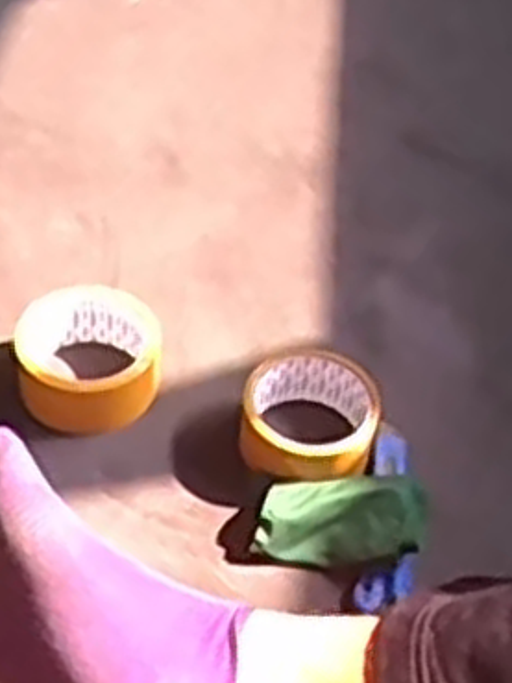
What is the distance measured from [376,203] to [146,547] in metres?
0.356

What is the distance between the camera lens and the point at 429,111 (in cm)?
110.6

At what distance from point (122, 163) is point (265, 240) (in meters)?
0.144

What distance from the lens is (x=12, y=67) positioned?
3.548 feet

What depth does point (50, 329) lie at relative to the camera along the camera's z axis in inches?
33.97

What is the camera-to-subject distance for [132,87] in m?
1.082

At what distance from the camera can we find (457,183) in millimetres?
997

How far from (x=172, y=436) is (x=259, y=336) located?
4.40 inches

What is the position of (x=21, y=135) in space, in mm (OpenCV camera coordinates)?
(-194, -171, 1027)

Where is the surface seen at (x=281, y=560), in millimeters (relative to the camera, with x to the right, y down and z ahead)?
(16, 133, 771)

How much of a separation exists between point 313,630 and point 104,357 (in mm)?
291

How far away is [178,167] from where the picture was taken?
1.008 meters

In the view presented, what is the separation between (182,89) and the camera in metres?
1.081

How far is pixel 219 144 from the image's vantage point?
3.413 feet

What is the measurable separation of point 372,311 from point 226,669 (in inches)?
13.37

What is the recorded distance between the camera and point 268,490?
79.6 centimetres

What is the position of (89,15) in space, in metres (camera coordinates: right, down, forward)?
(-0.156, -0.305, 1.149)

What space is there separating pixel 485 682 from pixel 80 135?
60.6 cm
